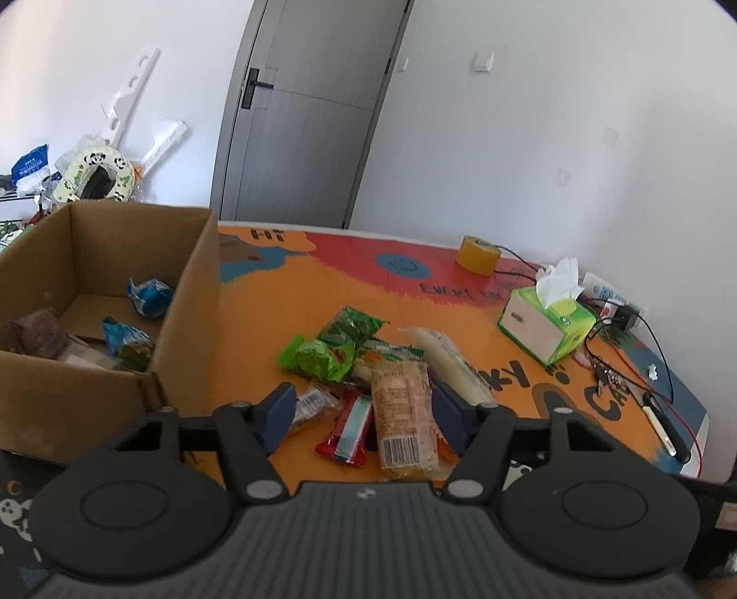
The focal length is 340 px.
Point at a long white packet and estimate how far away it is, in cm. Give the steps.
Location: (449, 364)
Opposite edges: (437, 377), (463, 356)
Size in pixels = √((463 - 437)² + (377 - 356)²) = 33 px
True size ≈ 3.0 cm
Distance from the camera = focal length · true size / size in pixels = 340 · 3.0 / 33 = 30.9 cm
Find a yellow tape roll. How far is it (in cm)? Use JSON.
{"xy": [478, 254], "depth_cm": 61.6}
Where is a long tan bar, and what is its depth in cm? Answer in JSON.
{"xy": [404, 415], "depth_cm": 22.5}
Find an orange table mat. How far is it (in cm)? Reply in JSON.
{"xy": [258, 332], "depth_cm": 31.6}
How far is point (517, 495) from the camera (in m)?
0.055
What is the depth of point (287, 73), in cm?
151.9
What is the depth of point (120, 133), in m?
1.257
